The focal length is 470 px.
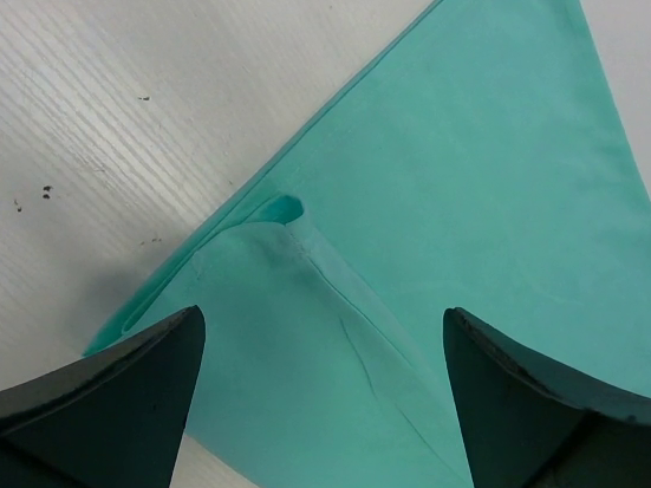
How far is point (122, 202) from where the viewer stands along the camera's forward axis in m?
0.187

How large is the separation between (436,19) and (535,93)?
0.294ft

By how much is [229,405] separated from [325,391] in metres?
0.052

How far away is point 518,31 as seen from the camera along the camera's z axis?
27.9cm

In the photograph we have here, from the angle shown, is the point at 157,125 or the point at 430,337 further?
the point at 430,337

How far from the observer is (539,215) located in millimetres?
310

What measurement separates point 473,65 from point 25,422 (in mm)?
269

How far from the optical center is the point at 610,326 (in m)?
0.371

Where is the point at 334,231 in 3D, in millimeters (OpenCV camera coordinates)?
(5, -6, 235)

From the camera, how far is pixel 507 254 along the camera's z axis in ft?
0.980

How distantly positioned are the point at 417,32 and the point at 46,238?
0.655ft

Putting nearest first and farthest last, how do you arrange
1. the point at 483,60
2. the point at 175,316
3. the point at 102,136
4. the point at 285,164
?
the point at 175,316
the point at 102,136
the point at 285,164
the point at 483,60

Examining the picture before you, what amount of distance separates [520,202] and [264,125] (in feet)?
0.589

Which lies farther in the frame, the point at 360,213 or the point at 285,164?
the point at 360,213

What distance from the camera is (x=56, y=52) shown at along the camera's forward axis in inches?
6.72

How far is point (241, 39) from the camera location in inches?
7.95

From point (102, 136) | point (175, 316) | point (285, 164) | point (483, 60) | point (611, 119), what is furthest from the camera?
point (611, 119)

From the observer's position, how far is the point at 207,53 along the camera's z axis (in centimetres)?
19.6

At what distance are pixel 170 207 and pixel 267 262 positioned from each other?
50 millimetres

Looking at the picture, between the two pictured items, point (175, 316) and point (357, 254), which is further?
point (357, 254)

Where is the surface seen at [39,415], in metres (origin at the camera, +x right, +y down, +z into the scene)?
(-0.043, 0.026, 0.069)

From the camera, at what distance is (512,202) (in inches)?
11.63

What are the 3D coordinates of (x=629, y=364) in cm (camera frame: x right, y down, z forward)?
(26.7, 10.6, 39.2)
